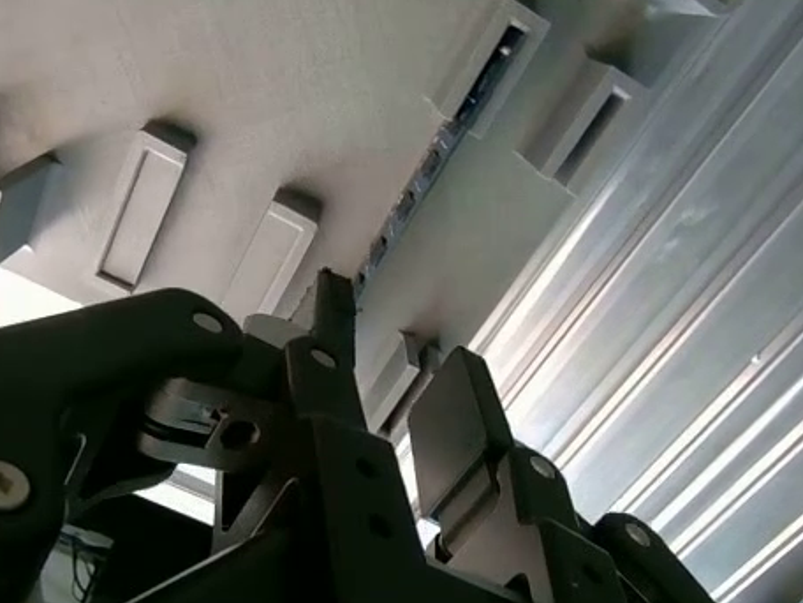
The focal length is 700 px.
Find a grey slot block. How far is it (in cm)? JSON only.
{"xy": [159, 152], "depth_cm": 22.1}
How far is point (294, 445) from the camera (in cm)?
9.7
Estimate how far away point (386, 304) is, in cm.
25.9
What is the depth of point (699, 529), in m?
0.319
